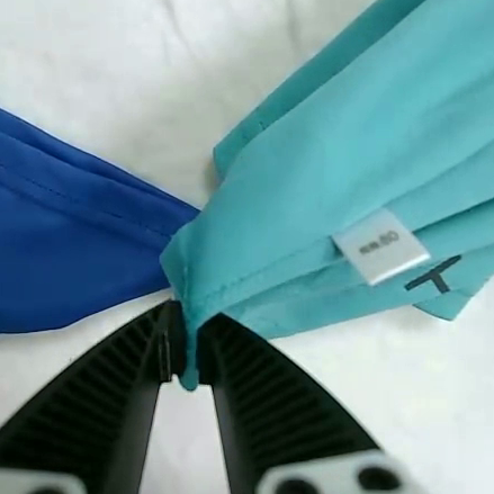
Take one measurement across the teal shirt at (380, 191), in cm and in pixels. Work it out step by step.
Physical size ≈ 8.9 cm
Endpoints: (350, 27), (401, 304)
Size in the image = √((401 - 350)² + (304 - 27)²) = 282 px
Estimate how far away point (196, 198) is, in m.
0.18
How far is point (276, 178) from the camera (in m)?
0.13
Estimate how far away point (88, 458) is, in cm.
8.3
